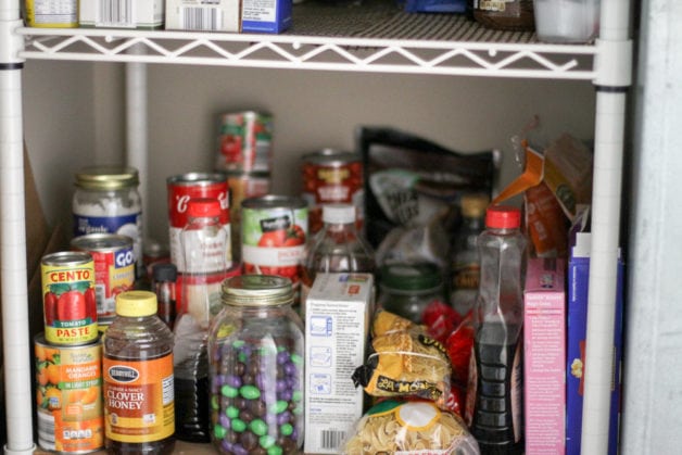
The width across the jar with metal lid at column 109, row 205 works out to 0.09 m.
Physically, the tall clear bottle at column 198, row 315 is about 0.28 m in length.
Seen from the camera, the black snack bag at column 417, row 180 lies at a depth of 2.15 m.
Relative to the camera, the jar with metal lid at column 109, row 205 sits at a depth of 1.95 m.
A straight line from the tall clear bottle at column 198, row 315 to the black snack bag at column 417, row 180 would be 0.41 m long.
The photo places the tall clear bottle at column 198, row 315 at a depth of 1.88 m.
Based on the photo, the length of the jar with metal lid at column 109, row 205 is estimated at 0.14 m.
